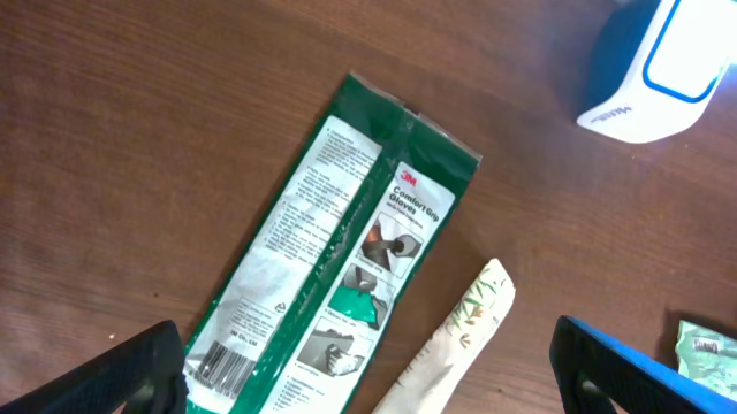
Along the camera's left-right direction, which way would the package @ (347,243) have to move to get farther from the scanner @ (662,62): right or left?
Left.

Suppose the robot wants the scanner @ (662,62) to leave its view as fast as possible. Should it rotate the camera right or left?
Left.

